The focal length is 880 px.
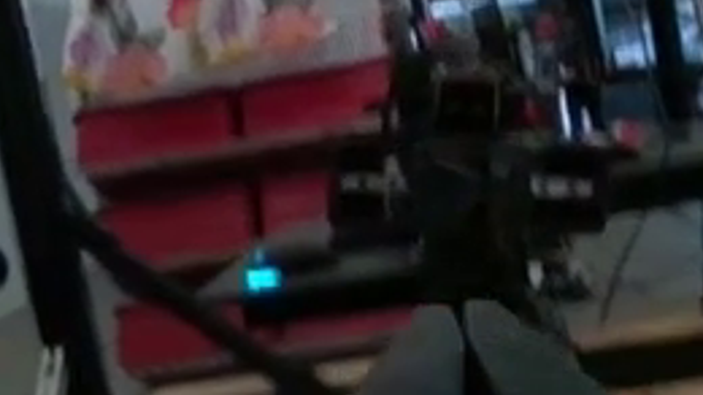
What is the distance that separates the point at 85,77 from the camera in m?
2.56

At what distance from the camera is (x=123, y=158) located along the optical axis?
8.514 ft

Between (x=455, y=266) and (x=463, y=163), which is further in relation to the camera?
(x=455, y=266)

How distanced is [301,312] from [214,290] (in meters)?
0.14

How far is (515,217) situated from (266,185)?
206.1 cm

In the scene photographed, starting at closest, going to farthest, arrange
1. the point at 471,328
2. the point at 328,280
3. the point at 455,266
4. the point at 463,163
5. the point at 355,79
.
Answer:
the point at 471,328 → the point at 463,163 → the point at 455,266 → the point at 328,280 → the point at 355,79

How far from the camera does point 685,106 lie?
1341mm

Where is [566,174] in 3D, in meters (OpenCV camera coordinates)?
(0.146, -0.016, 0.601)

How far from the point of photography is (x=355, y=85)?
8.477 feet

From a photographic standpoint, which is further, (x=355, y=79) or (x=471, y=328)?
(x=355, y=79)

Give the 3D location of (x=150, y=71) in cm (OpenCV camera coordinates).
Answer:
(-57.9, -36.1, 253.8)

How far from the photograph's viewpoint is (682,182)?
103.3 cm

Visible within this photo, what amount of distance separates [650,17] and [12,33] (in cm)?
99.1

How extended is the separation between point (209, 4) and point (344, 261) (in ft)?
5.40

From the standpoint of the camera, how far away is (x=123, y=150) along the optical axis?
2.60 m

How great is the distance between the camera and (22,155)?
29.83 inches

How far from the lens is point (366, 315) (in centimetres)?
102.1

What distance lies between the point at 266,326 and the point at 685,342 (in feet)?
1.73

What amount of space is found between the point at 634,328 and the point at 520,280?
0.19m

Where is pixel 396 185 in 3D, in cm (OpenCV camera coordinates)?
(3.0, -0.8, 58.9)

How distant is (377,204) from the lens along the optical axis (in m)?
0.60

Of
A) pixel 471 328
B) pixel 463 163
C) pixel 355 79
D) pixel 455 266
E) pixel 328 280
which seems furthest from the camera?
pixel 355 79

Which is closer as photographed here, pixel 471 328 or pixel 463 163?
pixel 471 328
